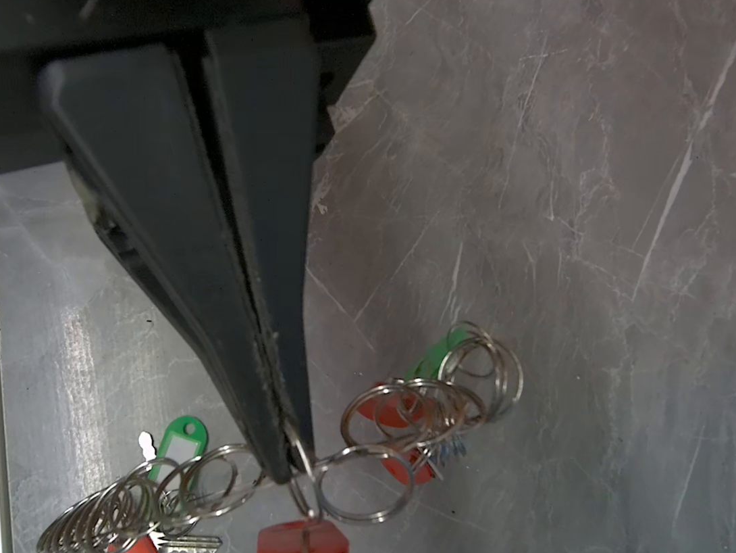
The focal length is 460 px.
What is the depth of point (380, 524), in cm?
24.4
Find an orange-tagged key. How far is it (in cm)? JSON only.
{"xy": [283, 537], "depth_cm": 10.7}
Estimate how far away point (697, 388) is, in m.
0.28
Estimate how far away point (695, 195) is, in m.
0.32
